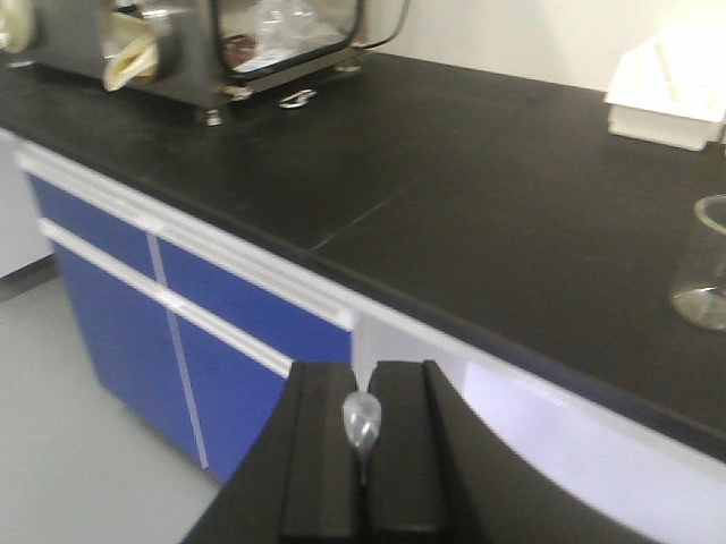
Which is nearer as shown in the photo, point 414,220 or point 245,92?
point 414,220

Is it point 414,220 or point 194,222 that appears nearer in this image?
point 414,220

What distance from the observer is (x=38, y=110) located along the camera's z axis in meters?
0.993

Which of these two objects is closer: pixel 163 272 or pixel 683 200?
pixel 683 200

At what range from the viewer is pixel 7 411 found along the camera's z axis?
138.1 cm

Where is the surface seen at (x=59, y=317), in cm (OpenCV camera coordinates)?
(-90.0, 18.5, 167.5)

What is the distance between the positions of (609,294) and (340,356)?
0.309 m

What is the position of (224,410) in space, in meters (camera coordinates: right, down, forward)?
(-0.237, 0.265, 0.959)

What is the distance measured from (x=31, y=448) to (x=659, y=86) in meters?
1.457

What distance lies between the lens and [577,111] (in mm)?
944

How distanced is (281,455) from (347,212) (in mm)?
586

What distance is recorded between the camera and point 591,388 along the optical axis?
1.436 ft

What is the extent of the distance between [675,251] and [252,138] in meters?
0.596

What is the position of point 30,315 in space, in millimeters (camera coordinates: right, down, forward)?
(-995, 180, 1690)

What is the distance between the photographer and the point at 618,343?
18.40 inches

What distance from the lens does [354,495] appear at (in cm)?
8.2

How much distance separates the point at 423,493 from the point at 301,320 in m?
0.618

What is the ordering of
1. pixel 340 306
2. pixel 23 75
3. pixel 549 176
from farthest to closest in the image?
pixel 23 75 → pixel 549 176 → pixel 340 306

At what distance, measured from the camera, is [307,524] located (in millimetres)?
74

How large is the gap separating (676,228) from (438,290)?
0.965ft

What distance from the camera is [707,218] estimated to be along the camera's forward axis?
1.491 feet

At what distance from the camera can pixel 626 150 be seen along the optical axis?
2.640ft

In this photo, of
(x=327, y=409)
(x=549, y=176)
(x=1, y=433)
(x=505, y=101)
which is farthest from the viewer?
(x=1, y=433)
